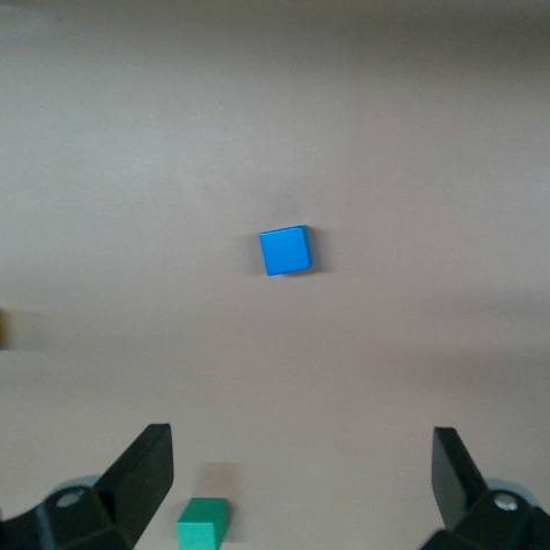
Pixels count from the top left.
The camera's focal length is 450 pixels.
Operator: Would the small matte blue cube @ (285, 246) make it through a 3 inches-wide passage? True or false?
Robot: True
